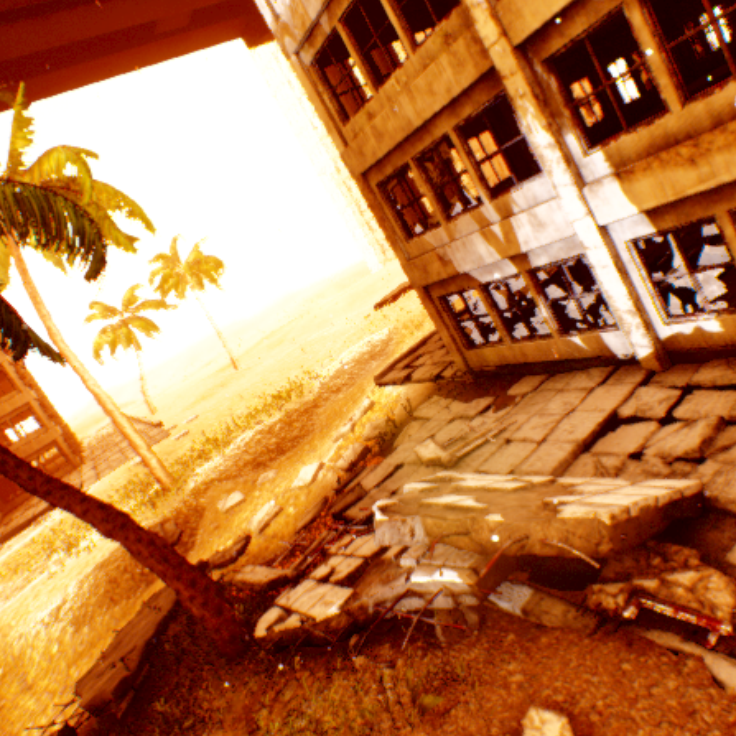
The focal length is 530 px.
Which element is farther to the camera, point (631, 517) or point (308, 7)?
point (308, 7)

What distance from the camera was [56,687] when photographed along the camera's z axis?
13.3m

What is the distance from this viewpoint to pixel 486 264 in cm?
1066

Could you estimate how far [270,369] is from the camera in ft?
115

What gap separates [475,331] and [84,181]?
13537 mm

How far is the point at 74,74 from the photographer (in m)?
21.5

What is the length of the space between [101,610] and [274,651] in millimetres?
10552

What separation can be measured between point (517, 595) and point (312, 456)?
39.7 feet

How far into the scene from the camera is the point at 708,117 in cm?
654

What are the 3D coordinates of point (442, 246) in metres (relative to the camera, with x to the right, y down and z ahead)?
(1.62, -2.72, 11.54)

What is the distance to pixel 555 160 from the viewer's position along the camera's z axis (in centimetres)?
817

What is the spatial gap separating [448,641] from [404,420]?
8572mm

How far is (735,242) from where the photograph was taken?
282 inches

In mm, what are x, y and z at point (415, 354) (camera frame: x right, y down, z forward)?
(1629, -502, 18226)

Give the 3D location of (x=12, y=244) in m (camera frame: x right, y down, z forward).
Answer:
(-12.52, -4.38, 18.06)

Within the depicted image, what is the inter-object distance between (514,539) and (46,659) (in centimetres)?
1550

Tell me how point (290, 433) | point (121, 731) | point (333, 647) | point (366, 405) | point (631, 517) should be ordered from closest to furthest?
1. point (631, 517)
2. point (333, 647)
3. point (121, 731)
4. point (366, 405)
5. point (290, 433)

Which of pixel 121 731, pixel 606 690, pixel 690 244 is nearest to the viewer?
pixel 606 690

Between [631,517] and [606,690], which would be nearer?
[606,690]

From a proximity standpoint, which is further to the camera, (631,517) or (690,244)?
(690,244)

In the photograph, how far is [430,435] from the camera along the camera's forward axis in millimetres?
11911

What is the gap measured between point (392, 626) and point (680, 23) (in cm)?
2303

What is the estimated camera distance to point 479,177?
32.0 feet
